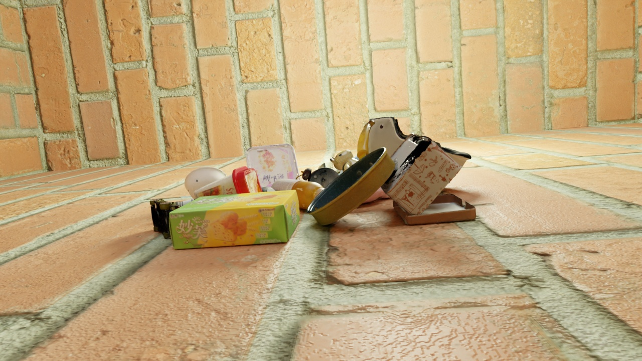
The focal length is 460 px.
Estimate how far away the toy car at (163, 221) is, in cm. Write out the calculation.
Opposite edges: (164, 199), (165, 238)
Physical size ≈ 8.1 cm
Apparent size = √((165 - 164)² + (238 - 199)²) = 39 px
Depth = focal length · physical size / apparent size = 460 · 8.1 / 39 = 95.5 cm
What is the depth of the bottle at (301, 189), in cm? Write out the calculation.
Opposite edges: (275, 180), (309, 205)
Physical size ≈ 9.7 cm
Apparent size = √((309 - 275)² + (205 - 180)²) = 42 px
Depth = focal length · physical size / apparent size = 460 · 9.7 / 42 = 106.2 cm
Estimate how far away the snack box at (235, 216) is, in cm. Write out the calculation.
Opposite edges: (169, 224), (300, 215)
Physical size ≈ 24.7 cm
Apparent size = √((300 - 169)² + (224 - 215)²) = 131 px
Depth = focal length · physical size / apparent size = 460 · 24.7 / 131 = 86.7 cm
